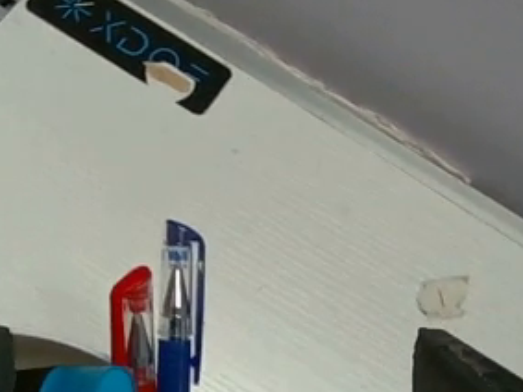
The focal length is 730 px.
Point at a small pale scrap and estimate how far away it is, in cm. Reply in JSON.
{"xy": [442, 298], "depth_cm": 36.7}
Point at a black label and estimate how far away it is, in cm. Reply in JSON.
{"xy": [128, 39], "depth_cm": 38.5}
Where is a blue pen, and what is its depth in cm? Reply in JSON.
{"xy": [174, 348], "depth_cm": 21.3}
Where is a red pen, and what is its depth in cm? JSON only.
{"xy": [133, 348], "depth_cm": 21.3}
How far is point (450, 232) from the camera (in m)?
0.381
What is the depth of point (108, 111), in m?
0.370
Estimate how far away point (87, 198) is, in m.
0.353
